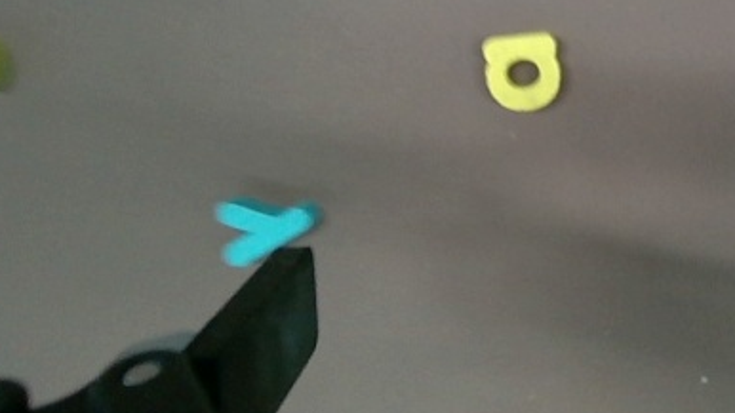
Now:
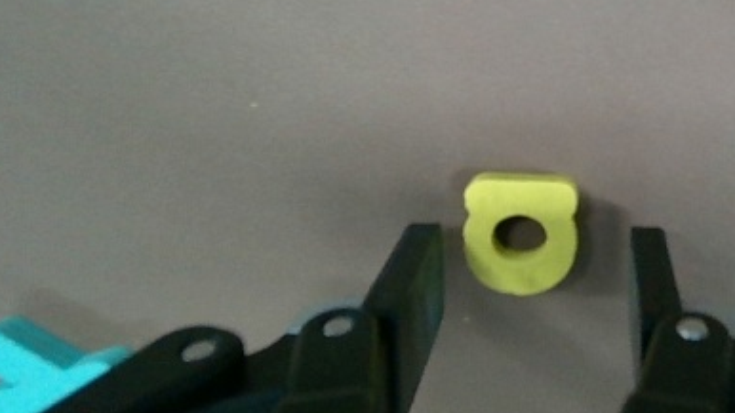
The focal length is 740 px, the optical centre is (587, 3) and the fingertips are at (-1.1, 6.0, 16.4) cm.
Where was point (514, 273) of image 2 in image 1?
[522, 97]
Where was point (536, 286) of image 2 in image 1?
[537, 103]
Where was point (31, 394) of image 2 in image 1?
[265, 235]
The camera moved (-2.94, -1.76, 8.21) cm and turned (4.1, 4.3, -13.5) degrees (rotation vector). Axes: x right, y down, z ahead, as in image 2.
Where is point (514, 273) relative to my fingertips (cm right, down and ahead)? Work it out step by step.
In image 1: (522, 97)
Lens distortion: small
Corrected for the turn = (522, 97) rotated by (-4.1, -4.3, 13.5) degrees = (438, 127)
Shift in y = 127 - 273 = -146 px
Pixels from centre = 127 - 3 = 124 px
Depth = (focal length * move down - pixels from centre * move ahead) / shift = (740 * (-1.76) - 124 * 8.21) / (-146) = (-1302.4 - 1018.04) / (-146) = -2320.44 / (-146) = 15.9 cm
Right of the camera = (x - centre x) * depth / focal length = (514 - 587) * 15.9 / 740 = -1.6 cm
Down from the camera = (y - centre y) * depth / focal length = (273 - 3) * 15.9 / 740 = 5.8 cm
Offset = (right, down, depth) - fingertips = (-1.6, 5.8, 15.9) - (-1.1, 6.0, 16.4) = (-0.5, -0.2, -0.5) cm
Between the fingers? yes
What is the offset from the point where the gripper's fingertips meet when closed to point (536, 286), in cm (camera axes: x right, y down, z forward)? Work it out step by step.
In image 1: (537, 103)
Lens distortion: small
Corrected for the turn = (537, 103) rotated by (-4.1, -4.3, 13.5) degrees = (452, 137)
Shift in y = 137 - 286 = -149 px
Pixels from centre = 137 - 3 = 134 px
Depth = (focal length * move down - pixels from centre * move ahead) / shift = (740 * (-1.76) - 134 * 8.21) / (-149) = (-1302.4 - 1100.14) / (-149) = -2402.54 / (-149) = 16.1 cm
Right of the camera = (x - centre x) * depth / focal length = (536 - 587) * 16.1 / 740 = -1.1 cm
Down from the camera = (y - centre y) * depth / focal length = (286 - 3) * 16.1 / 740 = 6.2 cm
Offset = (right, down, depth) - fingertips = (-1.1, 6.2, 16.1) - (-1.1, 6.0, 16.4) = (0.0, 0.2, -0.3) cm
Between the fingers? yes
